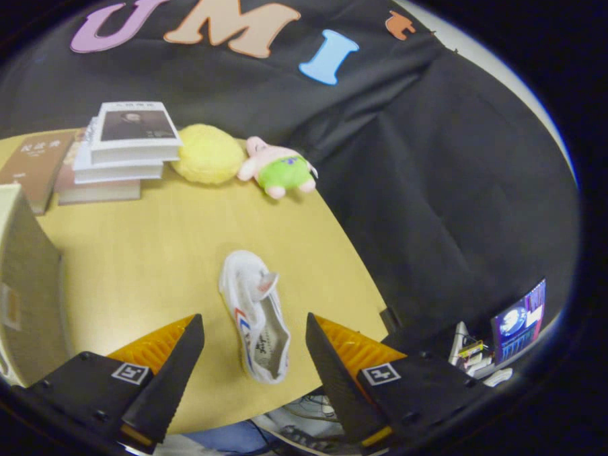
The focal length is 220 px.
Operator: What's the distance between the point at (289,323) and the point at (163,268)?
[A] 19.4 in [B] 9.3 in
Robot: [B] 9.3 in
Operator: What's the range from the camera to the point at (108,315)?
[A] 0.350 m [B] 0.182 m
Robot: [B] 0.182 m
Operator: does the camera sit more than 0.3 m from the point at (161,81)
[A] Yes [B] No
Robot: [A] Yes
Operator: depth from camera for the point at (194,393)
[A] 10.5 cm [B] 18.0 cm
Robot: [B] 18.0 cm
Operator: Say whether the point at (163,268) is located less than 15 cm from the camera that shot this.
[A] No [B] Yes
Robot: [A] No
